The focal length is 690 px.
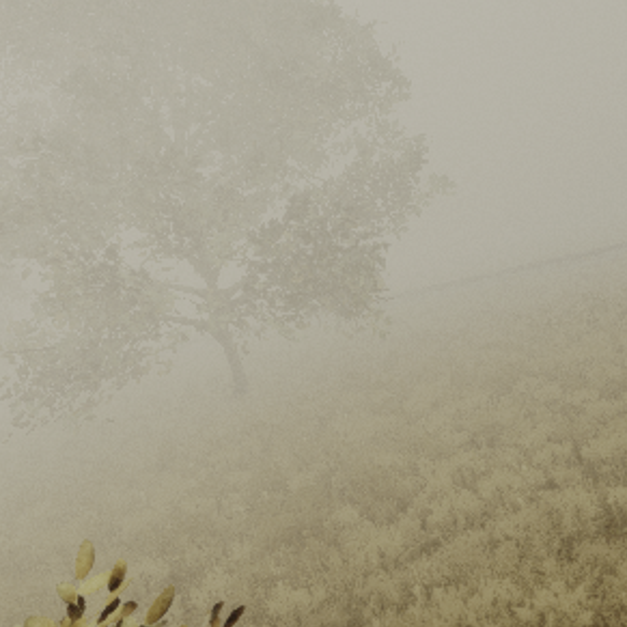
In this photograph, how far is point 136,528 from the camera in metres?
12.0

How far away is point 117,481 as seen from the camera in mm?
15447

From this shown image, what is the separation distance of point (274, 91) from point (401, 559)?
52.6 ft

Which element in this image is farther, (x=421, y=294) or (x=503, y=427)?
(x=421, y=294)

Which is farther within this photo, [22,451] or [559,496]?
[22,451]

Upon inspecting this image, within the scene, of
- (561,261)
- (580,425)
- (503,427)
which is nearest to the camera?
(580,425)

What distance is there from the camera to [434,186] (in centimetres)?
2168

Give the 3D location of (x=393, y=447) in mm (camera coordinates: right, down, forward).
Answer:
(1429, 2193, 11903)

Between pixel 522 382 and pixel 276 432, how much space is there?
5.41m

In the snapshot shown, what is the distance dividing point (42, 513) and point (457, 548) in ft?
31.0

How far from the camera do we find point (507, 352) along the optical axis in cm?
1673

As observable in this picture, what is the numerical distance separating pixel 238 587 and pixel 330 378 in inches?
552

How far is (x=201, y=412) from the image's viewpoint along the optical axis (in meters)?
21.7

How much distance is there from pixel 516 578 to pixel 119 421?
1798 cm

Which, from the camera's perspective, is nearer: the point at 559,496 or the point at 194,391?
the point at 559,496

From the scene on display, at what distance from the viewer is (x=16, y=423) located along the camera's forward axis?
19.0 m

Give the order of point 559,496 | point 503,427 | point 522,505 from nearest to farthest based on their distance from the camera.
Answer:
point 559,496 < point 522,505 < point 503,427

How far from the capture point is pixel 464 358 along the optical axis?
18.1 metres

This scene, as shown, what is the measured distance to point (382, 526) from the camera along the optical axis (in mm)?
8693

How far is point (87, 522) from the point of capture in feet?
41.0

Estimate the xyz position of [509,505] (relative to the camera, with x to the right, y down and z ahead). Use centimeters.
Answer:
(246, 233, 853)

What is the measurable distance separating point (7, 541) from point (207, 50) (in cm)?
1448

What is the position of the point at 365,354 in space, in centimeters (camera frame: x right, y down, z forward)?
(179, 121, 2226)
